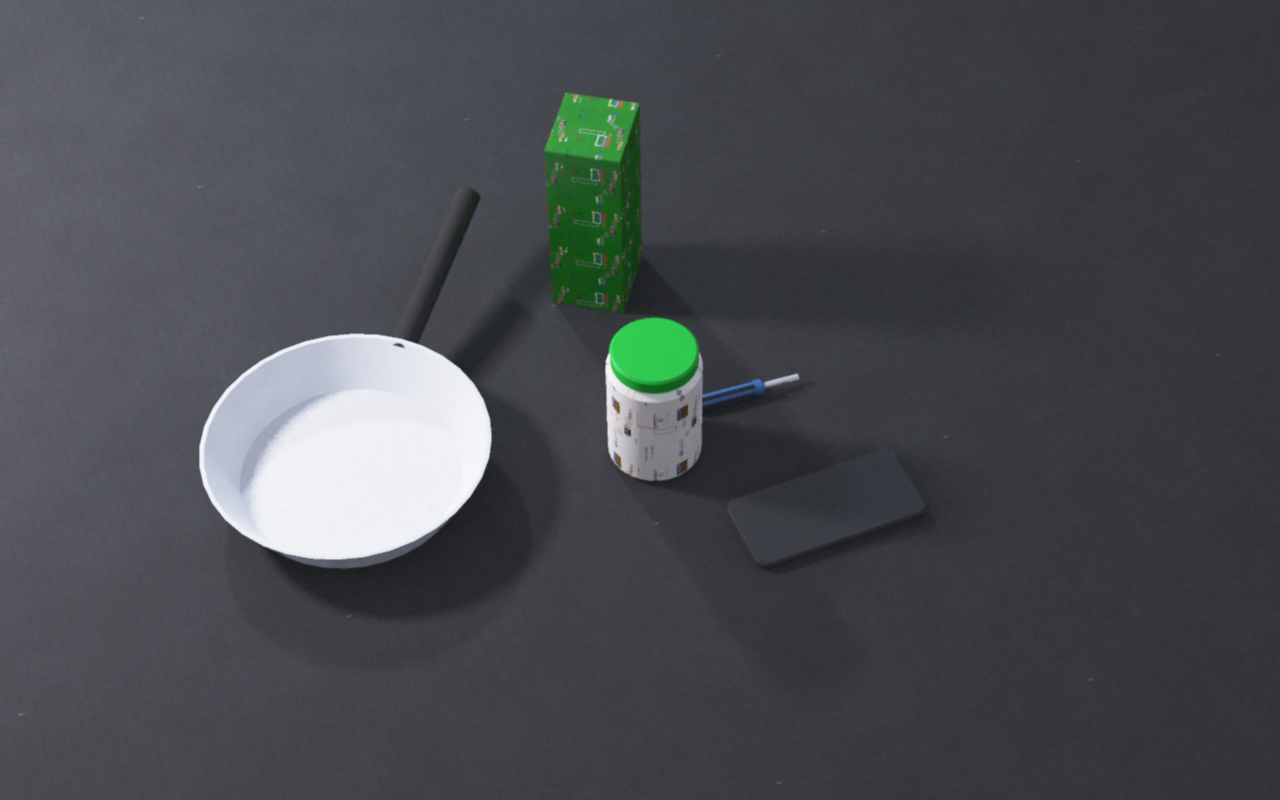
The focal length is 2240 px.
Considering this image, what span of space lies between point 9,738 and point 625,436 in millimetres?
538

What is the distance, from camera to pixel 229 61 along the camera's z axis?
2231 millimetres

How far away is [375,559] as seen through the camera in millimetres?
1805

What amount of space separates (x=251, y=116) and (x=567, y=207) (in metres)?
0.424

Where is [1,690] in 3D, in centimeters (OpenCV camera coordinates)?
(-49.8, 22.7, 175.1)

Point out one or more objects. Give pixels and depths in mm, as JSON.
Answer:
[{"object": "box", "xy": [594, 201], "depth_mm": 1905}, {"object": "pan", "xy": [352, 436], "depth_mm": 1910}]

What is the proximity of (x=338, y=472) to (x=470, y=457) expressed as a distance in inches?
4.43

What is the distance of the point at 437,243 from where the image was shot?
1976 millimetres

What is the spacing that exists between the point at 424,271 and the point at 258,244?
0.195m

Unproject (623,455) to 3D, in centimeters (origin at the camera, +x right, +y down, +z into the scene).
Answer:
(-1.4, 4.6, 186.4)

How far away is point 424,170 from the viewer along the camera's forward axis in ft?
6.978

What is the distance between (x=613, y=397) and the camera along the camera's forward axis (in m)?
1.820

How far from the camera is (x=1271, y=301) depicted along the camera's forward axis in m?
2.007

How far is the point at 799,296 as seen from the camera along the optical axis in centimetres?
201.6

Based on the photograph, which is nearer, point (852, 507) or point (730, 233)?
point (852, 507)

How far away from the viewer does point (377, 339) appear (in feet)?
6.326

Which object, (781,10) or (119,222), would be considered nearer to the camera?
(119,222)

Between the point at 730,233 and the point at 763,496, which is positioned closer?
the point at 763,496
